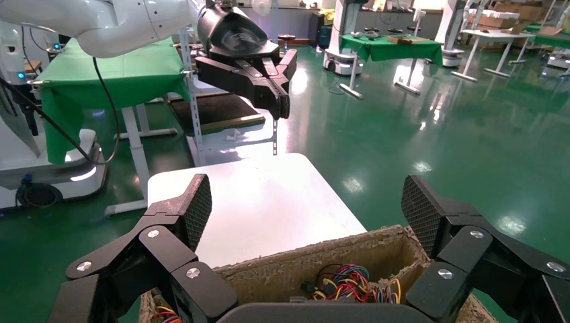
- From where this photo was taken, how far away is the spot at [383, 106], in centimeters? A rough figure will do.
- 296 centimeters
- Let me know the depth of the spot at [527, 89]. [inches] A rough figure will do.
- 139 inches
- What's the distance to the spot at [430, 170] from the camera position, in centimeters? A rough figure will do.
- 206 centimeters
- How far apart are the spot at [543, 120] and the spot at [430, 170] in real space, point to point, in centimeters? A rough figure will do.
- 170 centimeters
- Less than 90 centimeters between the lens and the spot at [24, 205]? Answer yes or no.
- no
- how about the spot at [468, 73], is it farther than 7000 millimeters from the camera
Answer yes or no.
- no
